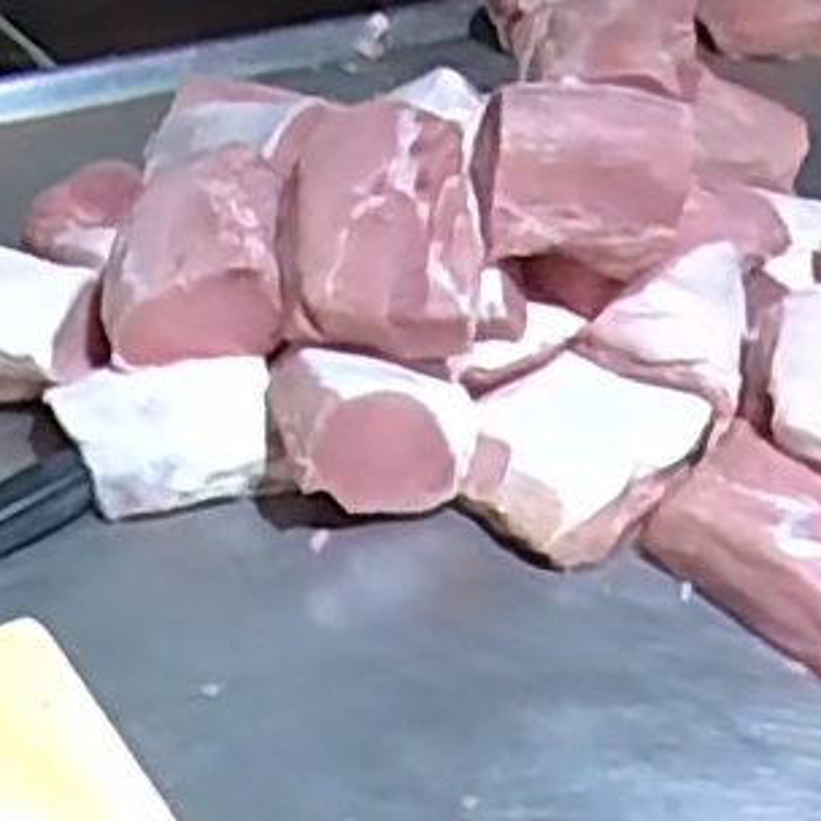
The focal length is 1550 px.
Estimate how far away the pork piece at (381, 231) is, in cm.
96.6
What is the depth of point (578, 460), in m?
0.940
